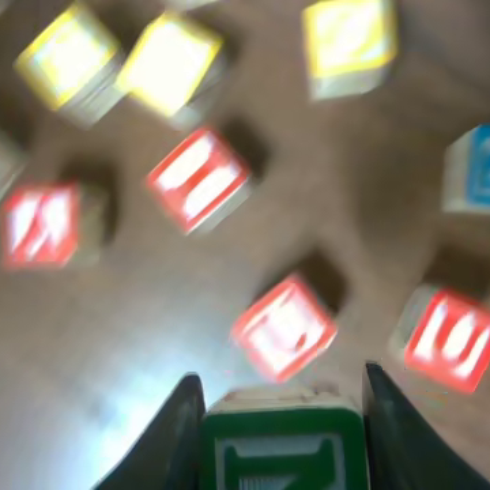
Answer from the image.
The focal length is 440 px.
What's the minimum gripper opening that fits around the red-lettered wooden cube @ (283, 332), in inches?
1.4 in.
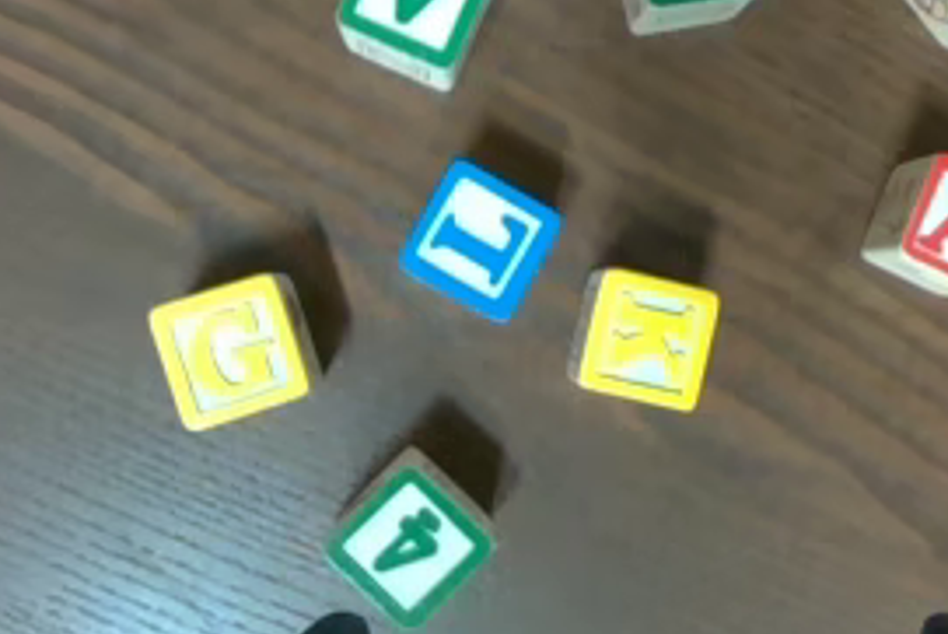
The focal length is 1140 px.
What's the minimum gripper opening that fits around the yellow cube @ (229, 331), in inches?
1.3 in.
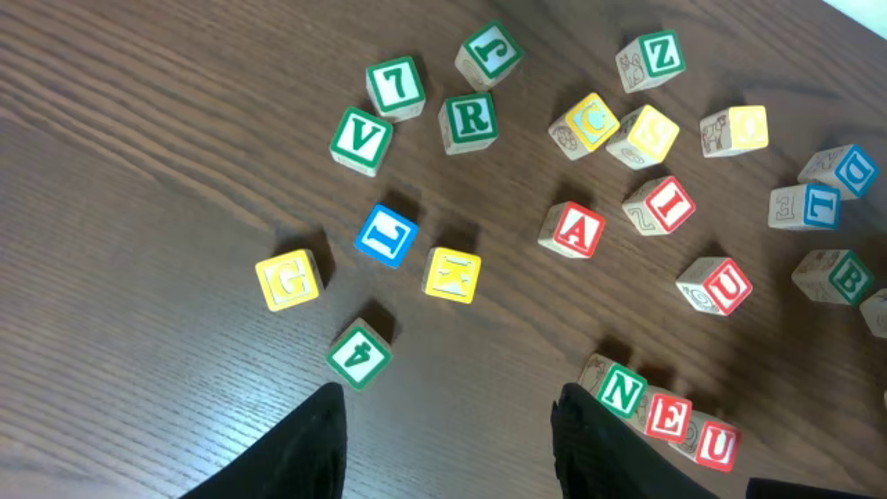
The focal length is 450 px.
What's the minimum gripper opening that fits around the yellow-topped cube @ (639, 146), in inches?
1.4 in.
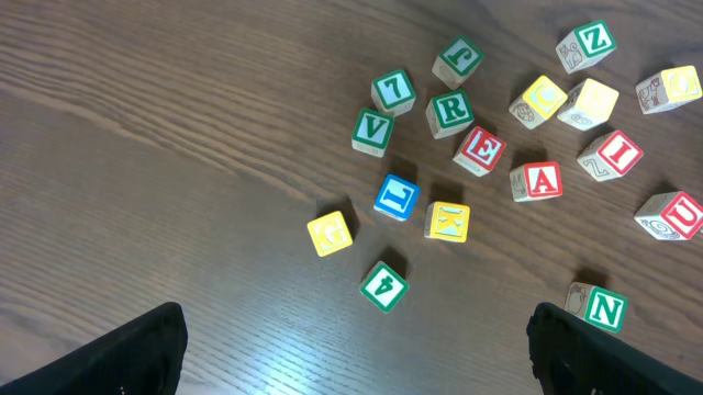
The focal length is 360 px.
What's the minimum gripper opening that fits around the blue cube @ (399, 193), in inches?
1.2 in.
